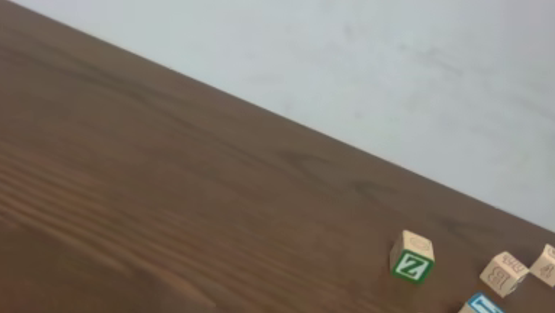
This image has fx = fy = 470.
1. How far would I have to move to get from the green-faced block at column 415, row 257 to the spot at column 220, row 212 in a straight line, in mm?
173 millimetres
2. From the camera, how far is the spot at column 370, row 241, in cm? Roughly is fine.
44 centimetres
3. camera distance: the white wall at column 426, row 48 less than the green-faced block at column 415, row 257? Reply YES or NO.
NO
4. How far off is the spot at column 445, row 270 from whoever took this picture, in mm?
444 millimetres
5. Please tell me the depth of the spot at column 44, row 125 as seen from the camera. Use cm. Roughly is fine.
43 centimetres
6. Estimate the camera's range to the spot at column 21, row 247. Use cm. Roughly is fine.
31 centimetres
